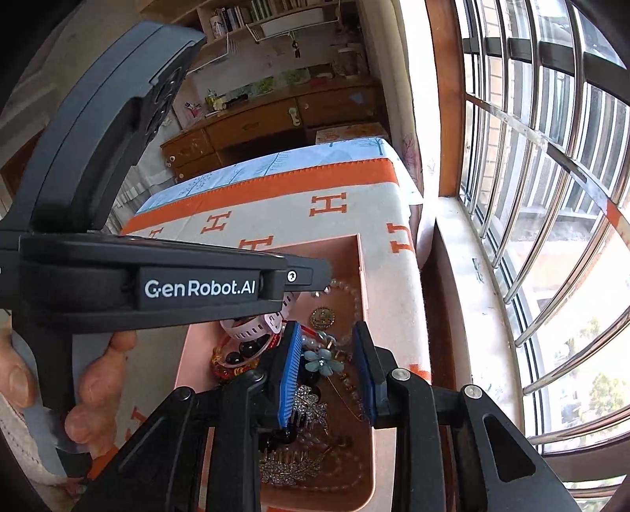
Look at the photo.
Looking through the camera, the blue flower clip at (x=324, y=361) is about 14.9 cm away.
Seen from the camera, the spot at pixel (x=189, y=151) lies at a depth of 107.8 cm.
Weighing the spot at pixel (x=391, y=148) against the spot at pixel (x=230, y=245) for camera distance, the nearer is the spot at pixel (x=230, y=245).
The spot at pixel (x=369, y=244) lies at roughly 23.7 cm from the camera.
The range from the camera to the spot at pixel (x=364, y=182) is 31.6 cm.
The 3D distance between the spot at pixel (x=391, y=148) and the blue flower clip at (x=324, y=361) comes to 43.1 cm.
